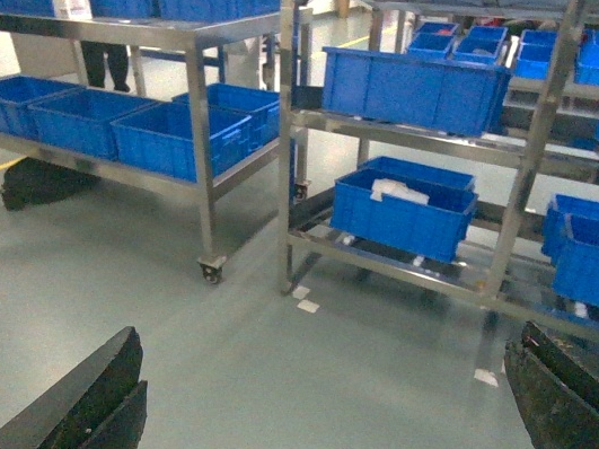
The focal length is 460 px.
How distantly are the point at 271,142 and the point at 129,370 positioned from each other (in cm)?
188.2

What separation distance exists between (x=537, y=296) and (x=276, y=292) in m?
0.920

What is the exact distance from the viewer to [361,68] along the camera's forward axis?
1249mm

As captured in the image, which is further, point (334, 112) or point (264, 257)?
point (264, 257)

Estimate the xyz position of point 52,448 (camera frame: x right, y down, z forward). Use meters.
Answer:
(-0.037, 0.034, 0.067)

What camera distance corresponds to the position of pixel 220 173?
1.629m

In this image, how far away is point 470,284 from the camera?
131.7cm

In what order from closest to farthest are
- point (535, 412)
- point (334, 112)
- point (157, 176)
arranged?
point (535, 412) → point (334, 112) → point (157, 176)

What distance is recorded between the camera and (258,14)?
1.652 metres

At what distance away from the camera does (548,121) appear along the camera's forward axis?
101.1 cm

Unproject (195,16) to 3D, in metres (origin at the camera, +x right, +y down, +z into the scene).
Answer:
(-0.364, -0.732, 1.592)

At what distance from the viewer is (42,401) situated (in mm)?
73

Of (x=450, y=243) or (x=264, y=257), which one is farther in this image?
(x=264, y=257)

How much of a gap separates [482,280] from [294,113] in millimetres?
816

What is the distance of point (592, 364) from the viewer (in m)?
0.082

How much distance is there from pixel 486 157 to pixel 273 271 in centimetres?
96.0

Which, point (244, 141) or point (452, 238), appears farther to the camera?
point (244, 141)

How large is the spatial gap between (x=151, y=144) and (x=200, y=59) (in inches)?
16.73

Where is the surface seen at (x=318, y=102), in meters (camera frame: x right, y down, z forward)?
(0.058, -0.375, 1.398)

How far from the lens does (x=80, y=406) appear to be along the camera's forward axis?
0.073m

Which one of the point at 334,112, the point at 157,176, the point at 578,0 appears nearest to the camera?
the point at 578,0

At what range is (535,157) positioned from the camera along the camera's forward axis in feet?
3.479

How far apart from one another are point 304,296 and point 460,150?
0.803 m
